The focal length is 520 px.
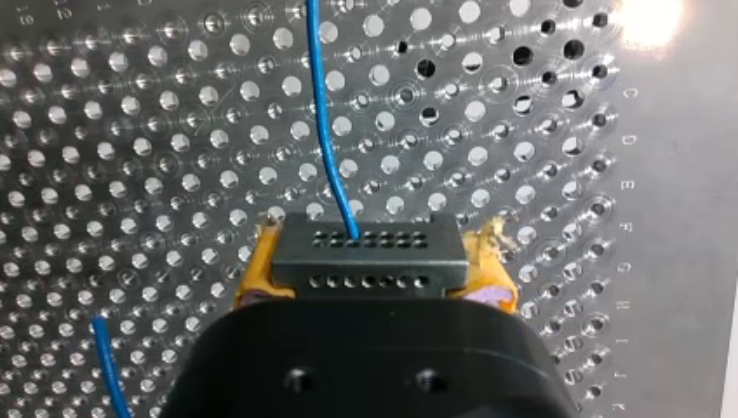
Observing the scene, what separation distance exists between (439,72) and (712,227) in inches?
5.46

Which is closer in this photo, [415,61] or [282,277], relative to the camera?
[282,277]

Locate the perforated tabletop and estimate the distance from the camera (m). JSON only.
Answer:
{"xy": [131, 131], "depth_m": 0.253}

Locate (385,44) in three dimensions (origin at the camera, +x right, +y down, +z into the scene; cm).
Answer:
(0.8, -7.2, 22.1)

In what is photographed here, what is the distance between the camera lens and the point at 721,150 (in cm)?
21.9

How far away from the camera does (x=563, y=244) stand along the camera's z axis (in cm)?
24.3

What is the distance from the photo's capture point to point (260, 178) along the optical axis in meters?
0.251

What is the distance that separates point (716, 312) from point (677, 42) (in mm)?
127

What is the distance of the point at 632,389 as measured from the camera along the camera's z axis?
0.265m

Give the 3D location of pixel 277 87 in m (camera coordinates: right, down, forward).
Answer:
(-0.040, -0.057, 0.234)

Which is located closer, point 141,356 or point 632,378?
point 632,378

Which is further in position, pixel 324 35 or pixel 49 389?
pixel 49 389

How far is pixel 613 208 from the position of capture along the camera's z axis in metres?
0.234

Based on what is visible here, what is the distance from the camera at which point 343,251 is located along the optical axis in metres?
0.122

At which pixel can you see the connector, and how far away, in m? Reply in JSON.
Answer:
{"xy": [366, 251], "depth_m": 0.122}

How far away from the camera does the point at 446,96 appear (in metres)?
0.225

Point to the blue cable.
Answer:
[324,131]

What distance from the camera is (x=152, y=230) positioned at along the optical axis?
27.1 cm

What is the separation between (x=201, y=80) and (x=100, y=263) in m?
0.120

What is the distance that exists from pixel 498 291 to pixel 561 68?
131 millimetres
